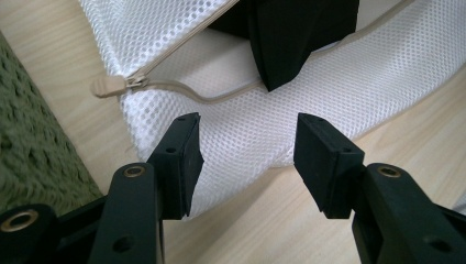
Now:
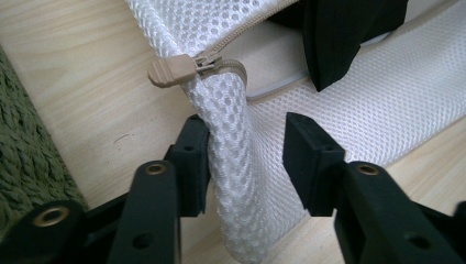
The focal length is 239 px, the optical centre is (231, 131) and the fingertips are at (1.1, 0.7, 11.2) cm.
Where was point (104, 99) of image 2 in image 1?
[115, 117]
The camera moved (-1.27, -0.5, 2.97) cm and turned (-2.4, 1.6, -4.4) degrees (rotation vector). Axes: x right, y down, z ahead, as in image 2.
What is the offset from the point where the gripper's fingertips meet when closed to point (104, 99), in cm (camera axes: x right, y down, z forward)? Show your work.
Same point in image 1: (115, 117)
Lens distortion: small
Without the rotation = (115, 117) rotated by (2.4, -1.6, 4.4) degrees = (108, 97)
Disparity in x = 108 − 104 = 4 px, too small to triangulate
Depth ≈ 14.3 cm
Right of the camera = (x − centre x) × depth ÷ focal length = (104 − 231) × 14.3 ÷ 239 = -7.6 cm
Down from the camera = (y − centre y) × depth ÷ focal length = (99 − 131) × 14.3 ÷ 239 = -1.9 cm
Offset = (right, down, depth) − fingertips = (-7.6, -1.9, 14.3) − (1.1, 0.7, 11.2) = (-8.7, -2.6, 3.1) cm
Between the fingers? no
